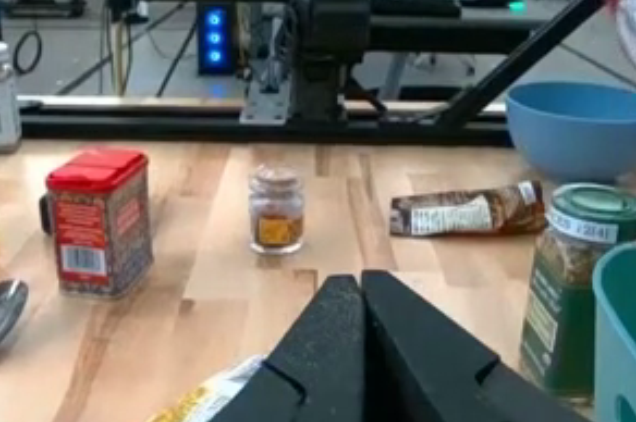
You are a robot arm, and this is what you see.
### Starting from the centre of the picture, which direction leads toward the blue bowl at pixel [580, 125], left or right?
right

### Would tapping the brown sachet at pixel [497, 212] from the right move it closer to the middle of the image?
yes

### To move the blue bowl at pixel [580, 125] toward the frame edge it is already nearest, should the wrist yaw right or left?
left

### Rotating the image by a full turn, which half holds the brown sachet at pixel [497, 212], right or left?
right

